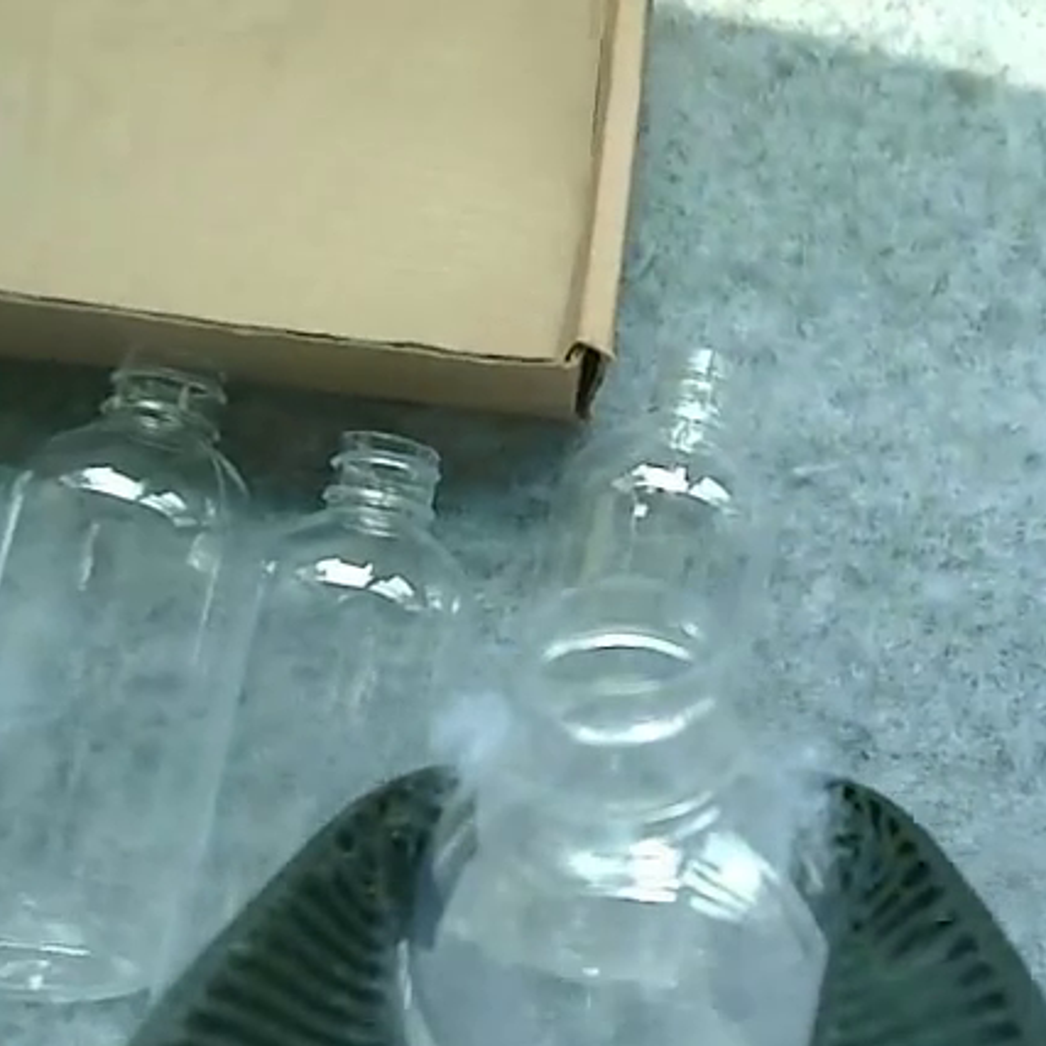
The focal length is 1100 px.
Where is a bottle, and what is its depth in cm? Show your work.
Location: (64, 797)
Edges: (18, 992), (175, 367)
Apparent size = √((175 - 18)² + (992 - 367)²) = 644 px
Actual size ≈ 11.6 cm
Depth = focal length · actual size / apparent size = 1100 · 11.6 / 644 = 19.8 cm
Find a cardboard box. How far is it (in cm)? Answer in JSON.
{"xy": [363, 197], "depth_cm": 22.7}
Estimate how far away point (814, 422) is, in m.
0.230
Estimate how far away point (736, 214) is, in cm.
23.5
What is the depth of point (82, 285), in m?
0.217
